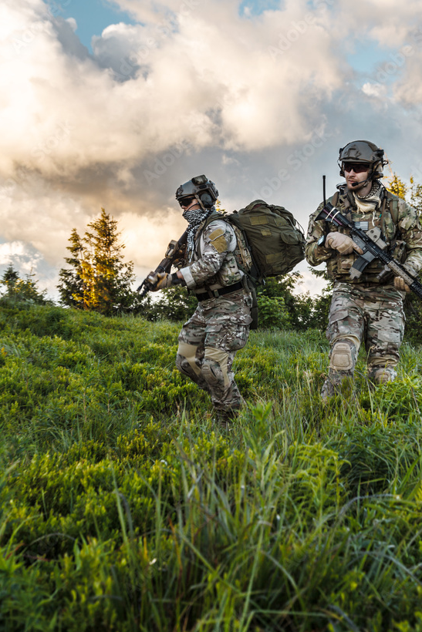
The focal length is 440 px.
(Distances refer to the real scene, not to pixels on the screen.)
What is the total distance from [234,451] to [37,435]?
2.27m

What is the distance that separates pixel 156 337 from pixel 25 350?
2505 mm

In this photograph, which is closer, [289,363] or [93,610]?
[93,610]

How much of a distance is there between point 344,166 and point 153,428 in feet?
10.4

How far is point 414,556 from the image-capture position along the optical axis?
64.4 inches

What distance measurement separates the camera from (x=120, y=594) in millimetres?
1448

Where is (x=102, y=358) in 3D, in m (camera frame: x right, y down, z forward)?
(-1.64, 0.63, 6.76)

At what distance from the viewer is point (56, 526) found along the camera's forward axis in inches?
77.3

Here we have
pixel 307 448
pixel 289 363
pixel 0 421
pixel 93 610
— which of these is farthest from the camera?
pixel 289 363

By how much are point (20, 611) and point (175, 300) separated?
13181mm

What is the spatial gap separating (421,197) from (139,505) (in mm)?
23344

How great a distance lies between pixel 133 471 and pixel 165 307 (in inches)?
484

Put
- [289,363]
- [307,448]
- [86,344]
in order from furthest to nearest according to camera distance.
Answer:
[86,344] > [289,363] > [307,448]

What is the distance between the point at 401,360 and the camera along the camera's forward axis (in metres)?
5.78

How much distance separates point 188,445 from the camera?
273 centimetres

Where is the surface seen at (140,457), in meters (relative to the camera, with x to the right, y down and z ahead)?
(-0.46, 0.92, 2.91)

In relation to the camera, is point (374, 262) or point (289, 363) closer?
point (374, 262)

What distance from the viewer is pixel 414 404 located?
3080 millimetres

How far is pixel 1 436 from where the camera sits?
3.32 metres

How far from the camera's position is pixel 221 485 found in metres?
2.12

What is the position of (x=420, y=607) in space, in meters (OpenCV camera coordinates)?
(0.65, 0.91, 1.38)

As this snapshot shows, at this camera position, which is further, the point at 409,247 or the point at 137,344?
the point at 137,344

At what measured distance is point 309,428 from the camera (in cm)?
299
